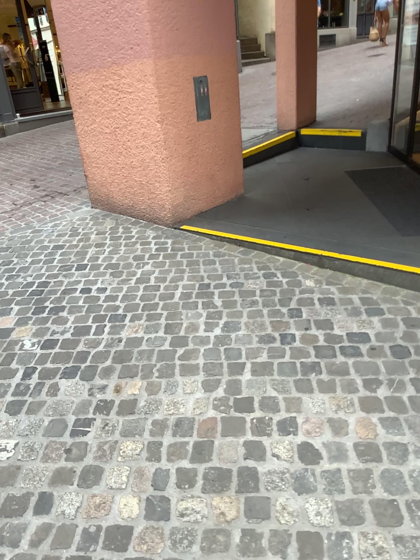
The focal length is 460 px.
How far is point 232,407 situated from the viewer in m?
1.94

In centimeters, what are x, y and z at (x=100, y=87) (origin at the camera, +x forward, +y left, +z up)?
(345, 81, 138)

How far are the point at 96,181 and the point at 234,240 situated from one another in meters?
1.42

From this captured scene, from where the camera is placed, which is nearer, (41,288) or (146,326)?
(146,326)

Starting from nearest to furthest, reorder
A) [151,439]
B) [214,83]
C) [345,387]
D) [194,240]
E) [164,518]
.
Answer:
[164,518] < [151,439] < [345,387] < [194,240] < [214,83]

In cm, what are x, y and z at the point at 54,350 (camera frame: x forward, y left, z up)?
(236, 78, -39)

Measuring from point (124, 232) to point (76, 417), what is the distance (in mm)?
1849

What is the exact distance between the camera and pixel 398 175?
4254 mm

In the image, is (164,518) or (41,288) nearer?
(164,518)

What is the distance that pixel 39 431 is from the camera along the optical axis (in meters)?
1.93

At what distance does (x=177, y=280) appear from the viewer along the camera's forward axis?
2.86 meters

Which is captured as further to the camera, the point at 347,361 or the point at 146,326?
the point at 146,326

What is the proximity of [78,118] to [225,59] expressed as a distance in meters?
1.25

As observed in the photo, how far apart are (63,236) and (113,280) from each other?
920mm

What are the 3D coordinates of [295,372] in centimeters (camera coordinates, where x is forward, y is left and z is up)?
(208, -39, -44)

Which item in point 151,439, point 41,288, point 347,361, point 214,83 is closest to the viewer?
point 151,439

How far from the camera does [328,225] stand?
3244 millimetres

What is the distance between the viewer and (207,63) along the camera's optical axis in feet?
11.3

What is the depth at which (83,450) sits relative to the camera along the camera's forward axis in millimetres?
1824

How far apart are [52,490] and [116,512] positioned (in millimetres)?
268

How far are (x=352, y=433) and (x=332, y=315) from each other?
2.47 ft

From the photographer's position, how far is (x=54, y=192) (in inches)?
184

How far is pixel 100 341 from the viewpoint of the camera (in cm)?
239
